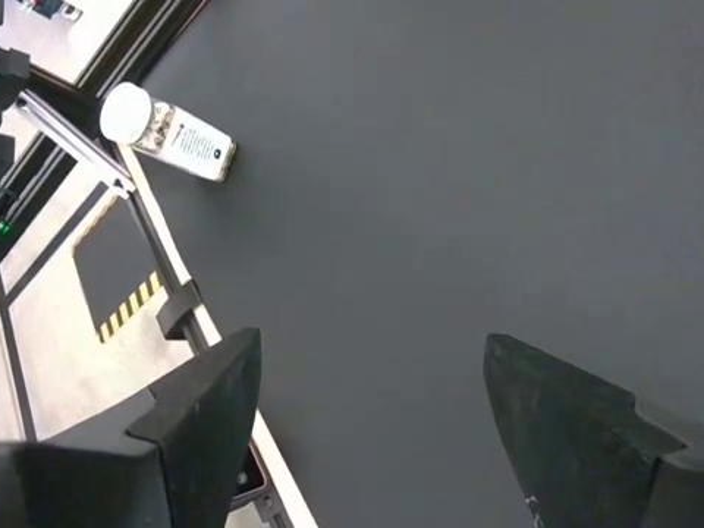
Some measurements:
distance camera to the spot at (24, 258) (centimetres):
210.6
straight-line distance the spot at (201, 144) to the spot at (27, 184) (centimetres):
33.4
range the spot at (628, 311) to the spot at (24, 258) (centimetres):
247.6
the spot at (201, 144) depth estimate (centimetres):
39.7
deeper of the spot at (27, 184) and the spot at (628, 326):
spot at (27, 184)
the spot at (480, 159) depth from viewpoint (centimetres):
32.4
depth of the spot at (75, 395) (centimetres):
177.6
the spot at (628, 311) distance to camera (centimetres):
27.1
